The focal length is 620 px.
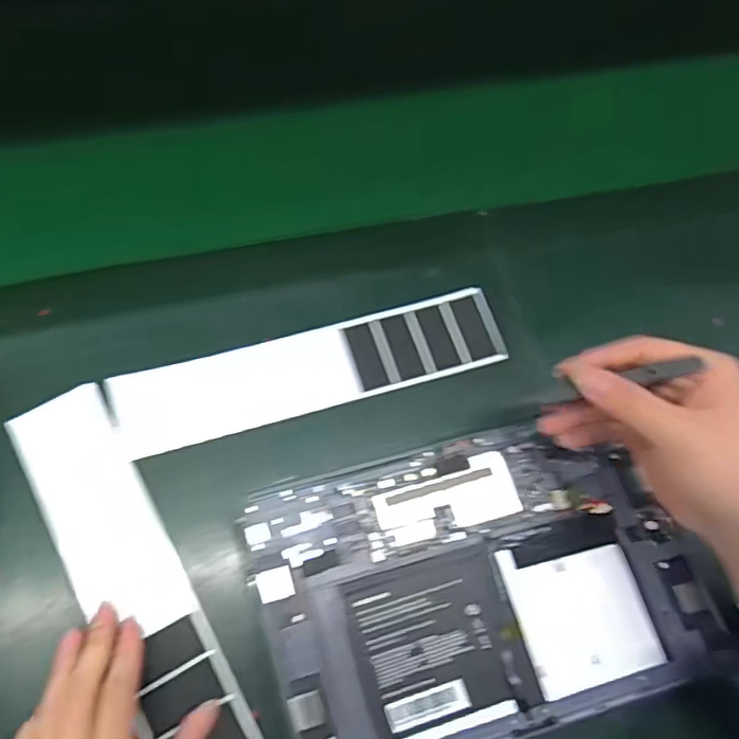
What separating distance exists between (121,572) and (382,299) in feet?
0.854

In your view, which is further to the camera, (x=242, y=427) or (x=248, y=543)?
(x=242, y=427)

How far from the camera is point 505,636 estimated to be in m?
0.364

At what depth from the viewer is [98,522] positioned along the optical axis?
0.371 m

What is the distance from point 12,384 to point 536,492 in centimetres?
35.6

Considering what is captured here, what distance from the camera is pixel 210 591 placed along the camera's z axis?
0.370 metres

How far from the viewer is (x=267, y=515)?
36.4 centimetres

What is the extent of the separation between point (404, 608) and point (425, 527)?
48 millimetres

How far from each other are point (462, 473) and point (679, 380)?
13.0 cm

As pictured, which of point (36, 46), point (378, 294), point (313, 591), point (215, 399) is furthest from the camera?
point (36, 46)

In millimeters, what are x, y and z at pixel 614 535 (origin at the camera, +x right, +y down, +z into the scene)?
(148, 102, 398)

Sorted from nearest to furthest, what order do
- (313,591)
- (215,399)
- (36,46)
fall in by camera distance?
1. (313,591)
2. (215,399)
3. (36,46)

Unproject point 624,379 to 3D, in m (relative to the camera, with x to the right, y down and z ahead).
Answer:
(0.131, 0.006, 0.342)

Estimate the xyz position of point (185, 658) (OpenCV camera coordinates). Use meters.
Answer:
(-0.109, 0.170, 0.353)

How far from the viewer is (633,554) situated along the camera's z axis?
0.396m

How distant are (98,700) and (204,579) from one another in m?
0.086

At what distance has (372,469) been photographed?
1.267 feet

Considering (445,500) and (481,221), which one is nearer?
(445,500)

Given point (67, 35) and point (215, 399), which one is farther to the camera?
point (67, 35)

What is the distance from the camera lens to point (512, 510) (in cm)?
39.6

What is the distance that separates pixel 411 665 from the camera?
35.2 centimetres

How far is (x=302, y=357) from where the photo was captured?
0.434 metres

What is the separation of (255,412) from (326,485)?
0.256 ft
